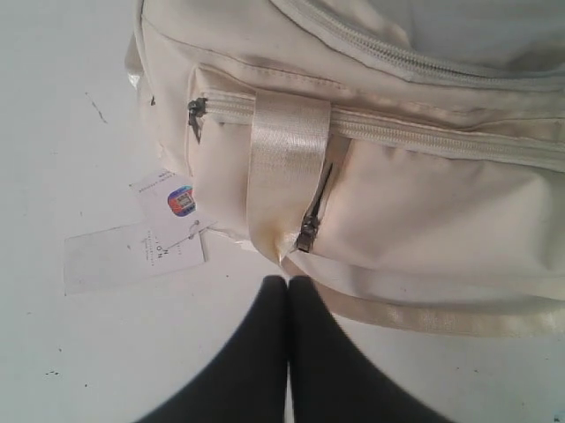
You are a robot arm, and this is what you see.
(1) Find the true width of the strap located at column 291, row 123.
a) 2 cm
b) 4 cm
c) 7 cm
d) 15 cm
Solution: b
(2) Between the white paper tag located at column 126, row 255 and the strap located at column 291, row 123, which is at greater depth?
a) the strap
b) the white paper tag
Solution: b
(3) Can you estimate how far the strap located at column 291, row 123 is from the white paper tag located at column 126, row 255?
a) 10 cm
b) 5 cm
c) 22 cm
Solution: c
